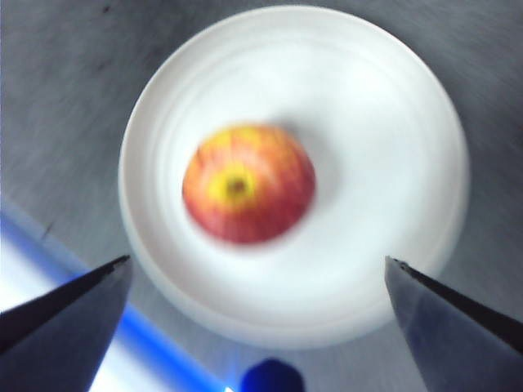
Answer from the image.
fingers to the plate seen at (313, 71) forward along the tool axis = 13 centimetres
TCP delta to the apple seen at (249, 180) = 1 centimetre left, 2 centimetres up and 5 centimetres forward
side offset from the gripper to the plate seen at (313, 71) = 3 centimetres right
